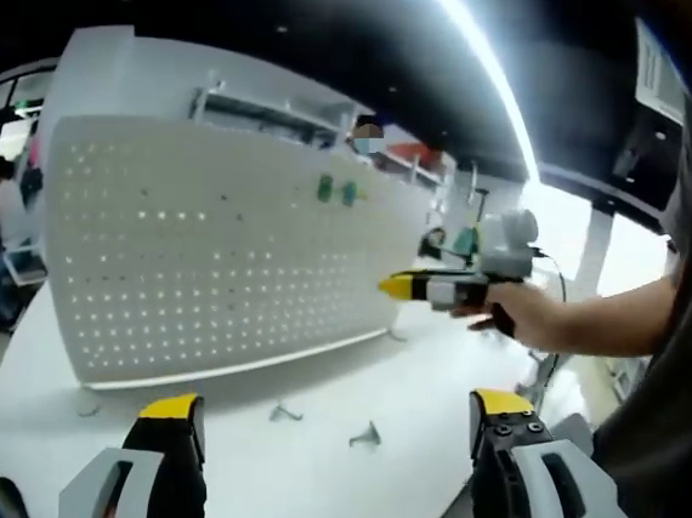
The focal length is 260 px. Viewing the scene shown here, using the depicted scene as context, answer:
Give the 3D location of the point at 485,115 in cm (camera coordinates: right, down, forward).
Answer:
(199.3, -206.7, 288.0)

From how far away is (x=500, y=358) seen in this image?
616 mm

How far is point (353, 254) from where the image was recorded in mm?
480

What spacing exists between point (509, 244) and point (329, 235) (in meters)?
0.279

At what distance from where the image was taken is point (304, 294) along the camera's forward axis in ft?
1.413

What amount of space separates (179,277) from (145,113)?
2.634 metres

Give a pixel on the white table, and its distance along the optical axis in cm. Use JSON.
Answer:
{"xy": [307, 489], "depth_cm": 20.6}

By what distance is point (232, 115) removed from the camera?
2186 millimetres

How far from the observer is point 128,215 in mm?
213

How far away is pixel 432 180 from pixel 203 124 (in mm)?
4723

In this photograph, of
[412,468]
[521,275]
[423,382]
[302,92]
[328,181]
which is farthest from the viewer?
[302,92]

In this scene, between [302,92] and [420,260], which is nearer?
[420,260]

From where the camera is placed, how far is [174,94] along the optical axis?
1.751m

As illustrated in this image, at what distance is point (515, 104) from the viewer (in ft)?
6.451

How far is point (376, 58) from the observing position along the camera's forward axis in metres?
2.268

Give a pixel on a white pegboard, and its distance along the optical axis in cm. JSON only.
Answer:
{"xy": [222, 260], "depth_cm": 31.6}

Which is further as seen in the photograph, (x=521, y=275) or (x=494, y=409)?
(x=521, y=275)

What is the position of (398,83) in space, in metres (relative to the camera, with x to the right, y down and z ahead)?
(0.693, -2.248, 2.684)

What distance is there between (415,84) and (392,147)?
4.274ft
